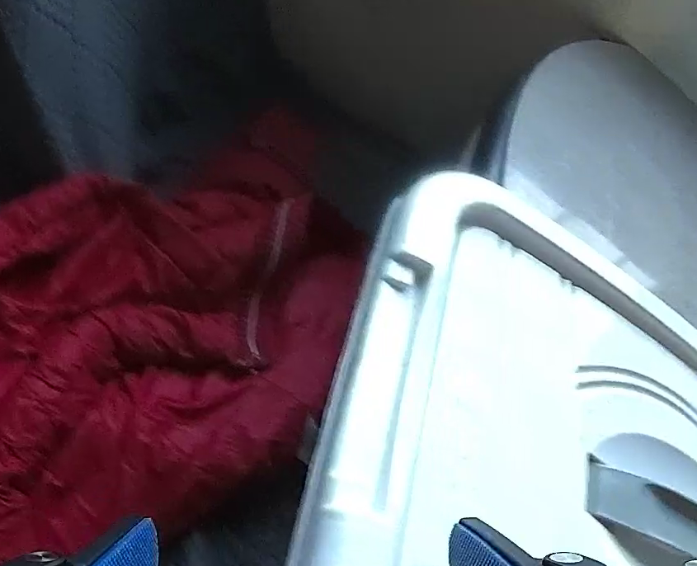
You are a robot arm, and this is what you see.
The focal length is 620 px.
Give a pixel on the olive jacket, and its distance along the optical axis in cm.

Not found.

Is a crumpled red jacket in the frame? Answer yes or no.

Yes.

